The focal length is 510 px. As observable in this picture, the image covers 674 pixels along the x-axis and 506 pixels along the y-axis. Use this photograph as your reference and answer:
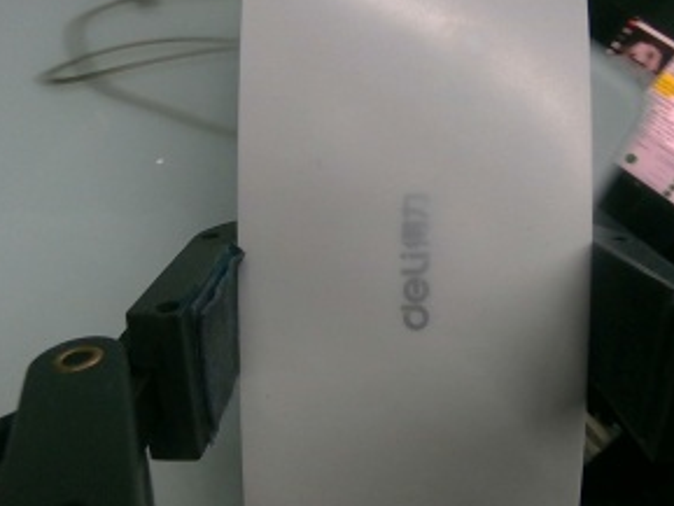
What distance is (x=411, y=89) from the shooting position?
0.091 m

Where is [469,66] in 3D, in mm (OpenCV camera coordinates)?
(25, -34, 91)

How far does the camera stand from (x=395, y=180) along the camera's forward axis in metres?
0.091

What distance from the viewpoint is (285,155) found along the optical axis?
0.092 m

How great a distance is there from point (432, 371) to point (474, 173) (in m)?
0.037

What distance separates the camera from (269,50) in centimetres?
9.2

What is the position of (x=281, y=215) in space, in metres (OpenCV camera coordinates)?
(-0.010, -0.007, 0.092)

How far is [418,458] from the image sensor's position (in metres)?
0.092

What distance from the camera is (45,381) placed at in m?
0.066

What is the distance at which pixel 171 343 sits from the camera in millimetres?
72

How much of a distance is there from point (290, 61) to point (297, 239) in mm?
32

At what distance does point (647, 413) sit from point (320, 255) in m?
0.059

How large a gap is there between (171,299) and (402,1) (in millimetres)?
67

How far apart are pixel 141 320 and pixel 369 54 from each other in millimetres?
60

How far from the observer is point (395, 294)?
0.300 ft

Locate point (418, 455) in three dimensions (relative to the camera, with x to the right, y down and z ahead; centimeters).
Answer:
(1.5, 3.7, 9.2)

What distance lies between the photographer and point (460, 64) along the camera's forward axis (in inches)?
3.59

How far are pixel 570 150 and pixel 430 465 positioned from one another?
6.3cm
